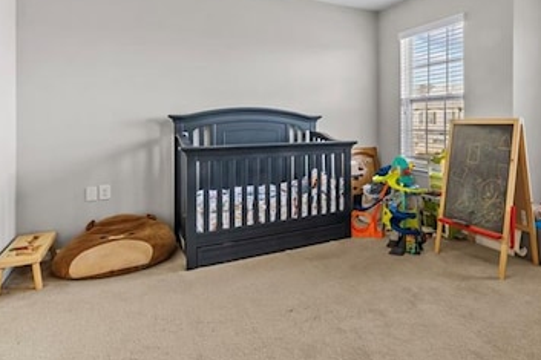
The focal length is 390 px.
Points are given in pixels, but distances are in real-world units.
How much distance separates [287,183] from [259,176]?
9.7 inches

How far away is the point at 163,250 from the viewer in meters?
3.22

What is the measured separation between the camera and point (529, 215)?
8.55ft

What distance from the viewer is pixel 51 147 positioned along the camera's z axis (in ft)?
11.4

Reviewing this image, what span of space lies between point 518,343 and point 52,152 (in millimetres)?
3471

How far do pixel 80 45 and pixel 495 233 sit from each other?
11.6 ft

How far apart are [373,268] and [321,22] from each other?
277cm

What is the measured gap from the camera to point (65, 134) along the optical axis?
3.49 m

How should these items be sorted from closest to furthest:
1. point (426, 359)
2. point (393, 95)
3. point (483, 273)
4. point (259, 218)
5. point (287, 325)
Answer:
point (426, 359) < point (287, 325) < point (483, 273) < point (259, 218) < point (393, 95)

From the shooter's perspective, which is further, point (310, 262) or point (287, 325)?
point (310, 262)

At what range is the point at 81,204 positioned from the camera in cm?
359

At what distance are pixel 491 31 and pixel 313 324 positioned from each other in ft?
8.87

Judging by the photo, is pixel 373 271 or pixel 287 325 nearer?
pixel 287 325

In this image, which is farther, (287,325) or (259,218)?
(259,218)

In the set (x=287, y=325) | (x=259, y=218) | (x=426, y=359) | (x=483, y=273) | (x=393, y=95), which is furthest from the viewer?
(x=393, y=95)

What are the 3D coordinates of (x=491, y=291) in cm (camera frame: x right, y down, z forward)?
(137, 69, 232)

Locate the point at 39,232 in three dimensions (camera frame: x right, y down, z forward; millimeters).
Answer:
(-1721, 364, 3479)

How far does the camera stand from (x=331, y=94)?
14.3ft

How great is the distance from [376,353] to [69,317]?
1.66 meters

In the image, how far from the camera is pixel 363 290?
8.18 feet

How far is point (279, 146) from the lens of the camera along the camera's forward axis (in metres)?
3.23

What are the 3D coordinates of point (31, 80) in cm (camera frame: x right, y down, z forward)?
(-180, -80, 336)

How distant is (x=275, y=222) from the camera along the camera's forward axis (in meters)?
3.28
